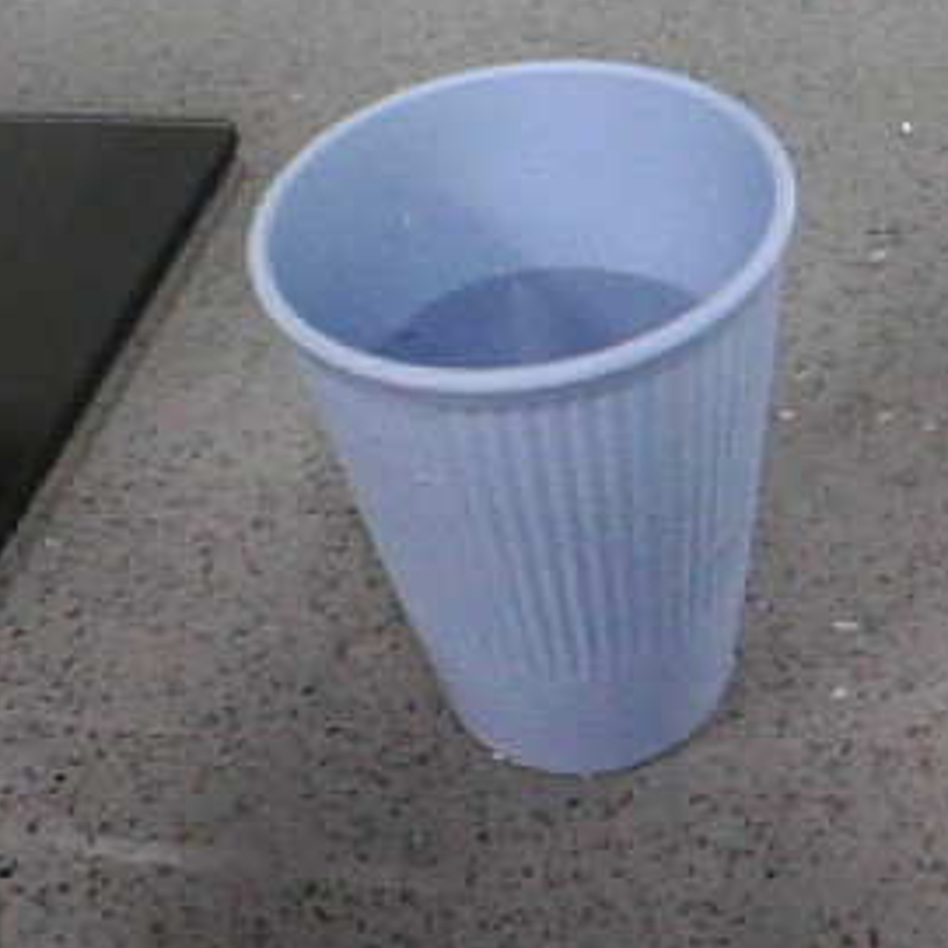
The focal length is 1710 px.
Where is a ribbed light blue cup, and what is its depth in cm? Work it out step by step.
Position in the image: (515, 267)
Opposite edges: (458, 715), (543, 63)
Span in the image = √((543 − 458)² + (715 − 63)²) = 658 px
Real span ≈ 11.6 cm
Depth = focal length × real span / span in the image = 1710 × 11.6 / 658 = 30.1 cm
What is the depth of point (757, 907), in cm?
28.8
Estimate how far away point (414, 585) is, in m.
0.28
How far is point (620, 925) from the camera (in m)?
0.29
